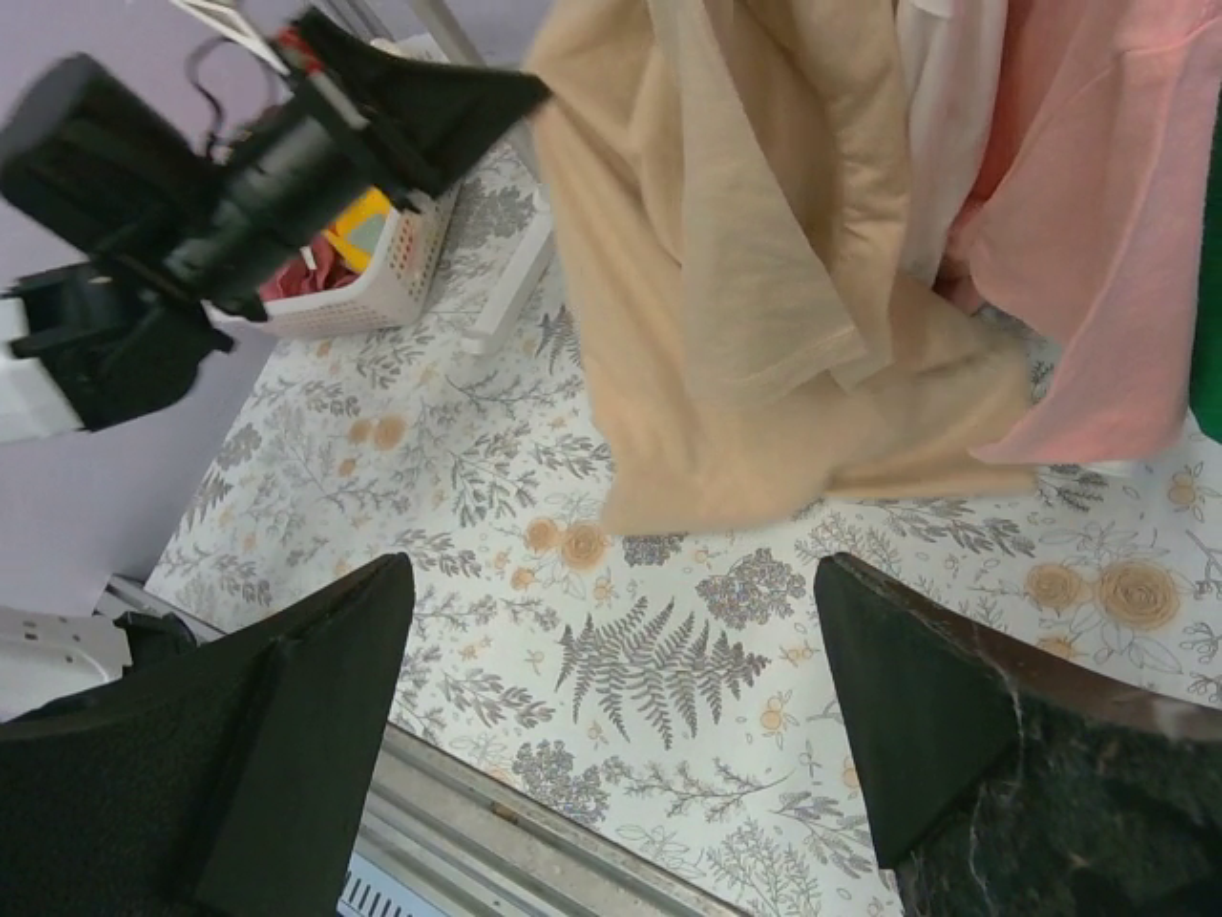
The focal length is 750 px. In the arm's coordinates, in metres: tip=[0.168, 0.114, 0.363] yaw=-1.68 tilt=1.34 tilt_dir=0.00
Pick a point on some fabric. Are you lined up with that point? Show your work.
Fabric: at (1075, 237)
Spot straight below the gripper: (877, 735)
Offset right in the image: about 0.127 m
Offset up in the image: about 0.158 m
Image right, in the arm's axes = (cos(yaw), sin(yaw)) = (cos(-1.68), sin(-1.68)) = (-0.109, -0.994)
Image up, in the arm's axes = (-sin(yaw), cos(yaw)) = (0.994, -0.109)
Move = offset right * image right + offset up * image up = 0.127 * (-0.109, -0.994) + 0.158 * (0.994, -0.109) = (0.143, -0.143) m
Target = tip + move = (0.168, 0.114) + (0.143, -0.143) = (0.311, -0.029) m
Distance to move = sqrt(0.143^2 + (-0.143)^2) = 0.202 m
Lined up (within 0.02 m)? 0.202 >= 0.02, so no
